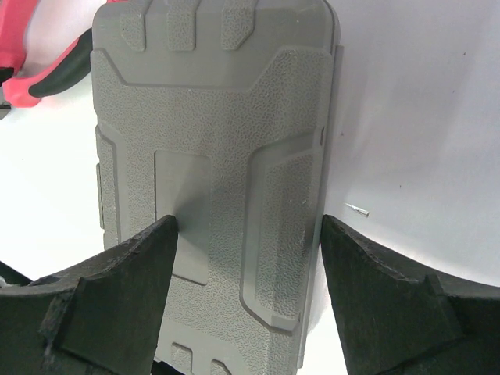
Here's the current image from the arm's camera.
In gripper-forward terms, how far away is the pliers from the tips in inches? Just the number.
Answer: 4.4
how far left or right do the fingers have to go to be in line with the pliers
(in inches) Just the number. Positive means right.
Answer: -6.4
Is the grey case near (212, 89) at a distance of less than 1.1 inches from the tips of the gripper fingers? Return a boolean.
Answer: false
